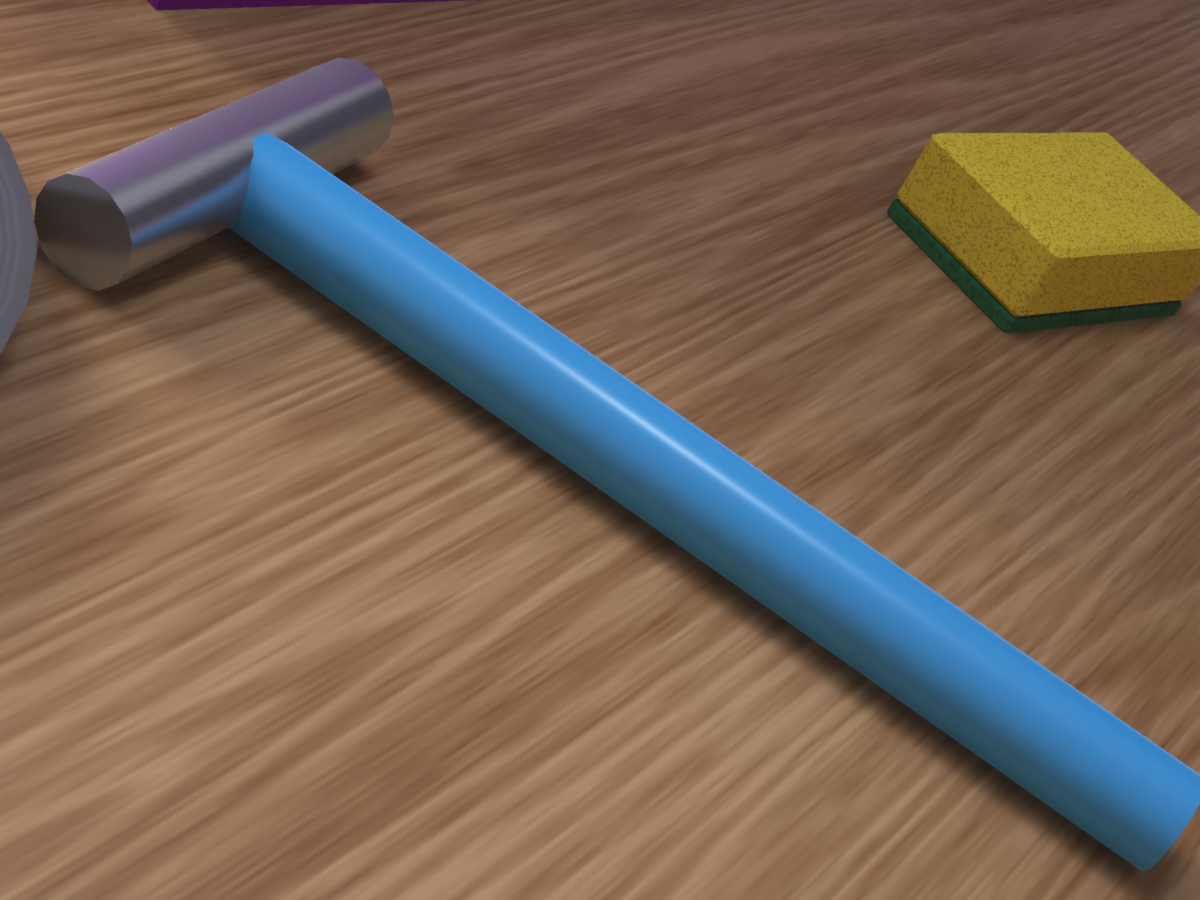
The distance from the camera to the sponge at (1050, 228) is 0.620 meters.
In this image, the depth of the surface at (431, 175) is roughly 0.559 meters.
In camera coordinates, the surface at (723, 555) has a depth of 0.462 meters.
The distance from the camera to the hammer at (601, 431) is 0.465 meters.
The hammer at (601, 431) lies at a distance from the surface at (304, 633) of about 0.093 meters.
